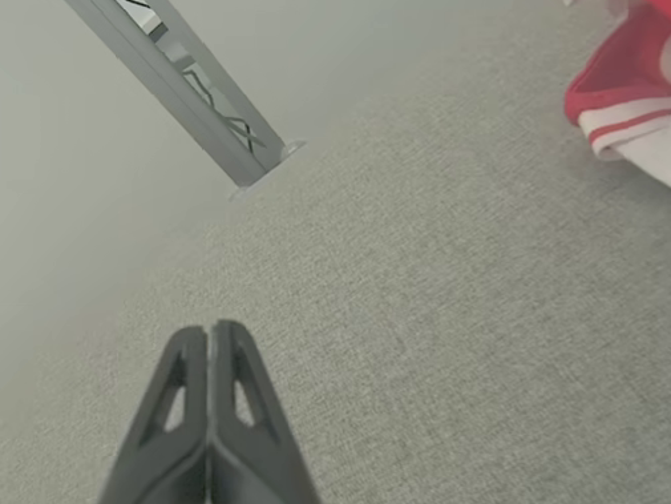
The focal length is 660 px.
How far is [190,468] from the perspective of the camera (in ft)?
0.243

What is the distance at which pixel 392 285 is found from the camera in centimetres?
26.1

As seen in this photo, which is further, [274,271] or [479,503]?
[274,271]

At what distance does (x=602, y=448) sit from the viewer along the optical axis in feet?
0.588

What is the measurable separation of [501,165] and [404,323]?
78 millimetres

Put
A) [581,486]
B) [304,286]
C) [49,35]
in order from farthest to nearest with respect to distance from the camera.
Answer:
[49,35]
[304,286]
[581,486]

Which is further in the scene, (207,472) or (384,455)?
(384,455)

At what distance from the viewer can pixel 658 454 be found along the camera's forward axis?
17.2cm

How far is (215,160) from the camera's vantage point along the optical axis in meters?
0.671

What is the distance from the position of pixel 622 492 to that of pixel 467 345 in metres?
0.063

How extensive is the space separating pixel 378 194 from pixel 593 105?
0.344ft

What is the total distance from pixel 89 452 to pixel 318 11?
1.531 feet

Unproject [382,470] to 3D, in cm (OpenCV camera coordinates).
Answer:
(1.3, 6.6, 20.8)

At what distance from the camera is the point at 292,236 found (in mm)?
333

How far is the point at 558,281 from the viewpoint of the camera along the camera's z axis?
0.220m

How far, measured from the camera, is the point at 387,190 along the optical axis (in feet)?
1.013

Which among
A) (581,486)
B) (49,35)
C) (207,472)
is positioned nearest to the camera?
(207,472)

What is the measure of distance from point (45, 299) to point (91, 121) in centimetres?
22.9

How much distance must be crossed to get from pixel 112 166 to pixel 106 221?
0.219ft

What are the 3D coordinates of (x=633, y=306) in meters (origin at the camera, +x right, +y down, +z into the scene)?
(0.080, 0.015, 0.201)

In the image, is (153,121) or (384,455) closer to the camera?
(384,455)

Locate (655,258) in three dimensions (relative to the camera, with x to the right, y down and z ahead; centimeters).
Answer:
(8.9, 0.2, 20.7)

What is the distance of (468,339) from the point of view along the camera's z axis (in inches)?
8.79
